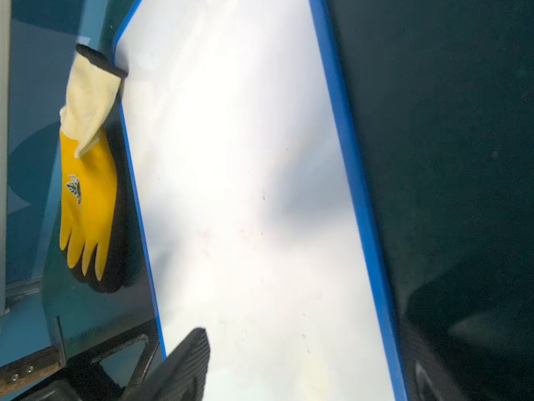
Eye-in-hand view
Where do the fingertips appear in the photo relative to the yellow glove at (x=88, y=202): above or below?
below
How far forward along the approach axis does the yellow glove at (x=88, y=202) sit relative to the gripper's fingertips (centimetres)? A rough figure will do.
15
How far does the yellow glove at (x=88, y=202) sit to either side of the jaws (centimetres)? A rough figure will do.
left 20
